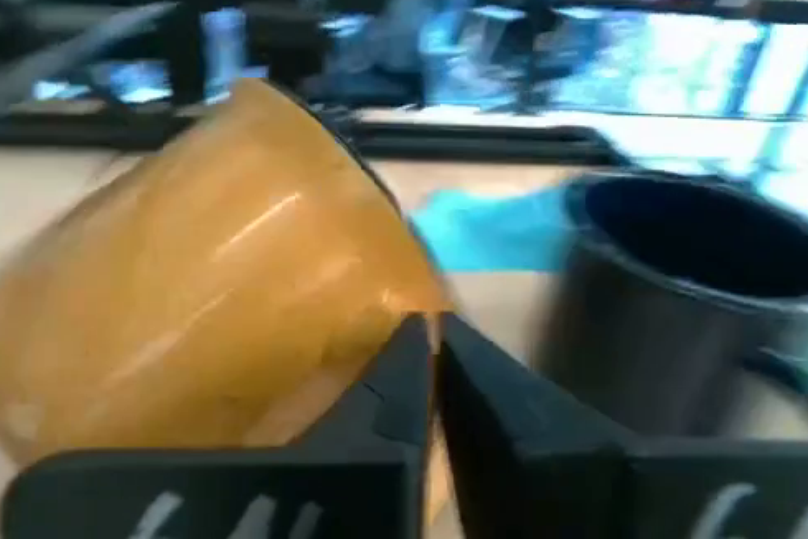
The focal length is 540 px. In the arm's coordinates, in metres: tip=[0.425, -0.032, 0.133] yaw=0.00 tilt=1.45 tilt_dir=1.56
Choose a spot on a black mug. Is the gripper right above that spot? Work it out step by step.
Black mug: pixel (688, 299)
Spot straight below the gripper: (436, 334)
Gap right in the image ≈ 0.077 m
Gap up in the image ≈ 0.038 m
Image right, in the arm's axes = (cos(yaw), sin(yaw)) = (cos(0.00), sin(0.00)) = (1.000, 0.000)
Image up, in the arm's axes = (-sin(yaw), cos(yaw)) = (0.000, 1.000)
Move = gap right × image right + gap up × image up = 0.077 × (1.000, 0.000) + 0.038 × (0.000, 1.000) = (0.077, 0.038) m
Goal = tip + move = (0.425, -0.032) + (0.077, 0.038) = (0.502, 0.006) m
Length of the move = √(0.077² + 0.038²) = 0.086 m
Lined up (within 0.02 m)? 0.086 ≥ 0.02, so no
